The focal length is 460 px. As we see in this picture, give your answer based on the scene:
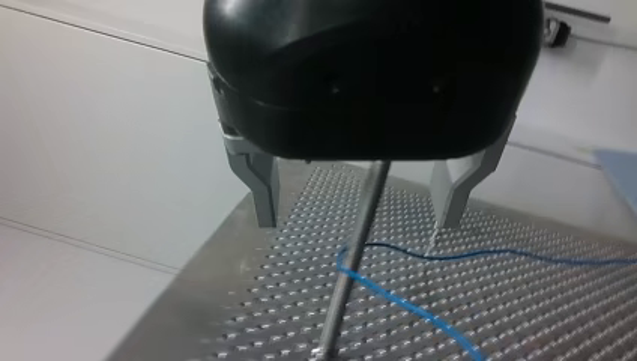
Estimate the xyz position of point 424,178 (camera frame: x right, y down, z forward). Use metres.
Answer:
(0.266, -0.044, 1.205)

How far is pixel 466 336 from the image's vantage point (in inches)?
15.63

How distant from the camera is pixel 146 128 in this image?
4.313 feet

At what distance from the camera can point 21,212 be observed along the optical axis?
1.469m

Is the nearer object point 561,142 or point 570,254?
point 570,254

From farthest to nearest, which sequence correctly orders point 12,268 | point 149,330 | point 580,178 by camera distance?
1. point 12,268
2. point 580,178
3. point 149,330

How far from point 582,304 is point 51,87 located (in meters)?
1.401

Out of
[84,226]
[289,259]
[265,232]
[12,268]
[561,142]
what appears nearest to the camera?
[289,259]

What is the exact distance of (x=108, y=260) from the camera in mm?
1453

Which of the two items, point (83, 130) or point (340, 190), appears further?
point (83, 130)

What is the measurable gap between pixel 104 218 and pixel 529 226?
1248 mm

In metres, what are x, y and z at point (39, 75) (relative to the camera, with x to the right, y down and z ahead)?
(-0.809, -0.338, 1.303)

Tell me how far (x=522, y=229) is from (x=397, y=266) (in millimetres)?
296

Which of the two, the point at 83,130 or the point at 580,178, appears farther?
the point at 83,130

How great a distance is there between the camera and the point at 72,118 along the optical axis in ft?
4.384

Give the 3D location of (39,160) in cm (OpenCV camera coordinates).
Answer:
(-86.7, -10.6, 140.0)

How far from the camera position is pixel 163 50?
122.6cm

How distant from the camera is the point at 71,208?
144.2cm

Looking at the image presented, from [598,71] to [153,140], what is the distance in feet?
4.098

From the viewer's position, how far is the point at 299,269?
17.01 inches

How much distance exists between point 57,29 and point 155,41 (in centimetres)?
27.3

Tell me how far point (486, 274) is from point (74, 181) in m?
1.310

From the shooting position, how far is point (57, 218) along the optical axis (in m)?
1.460
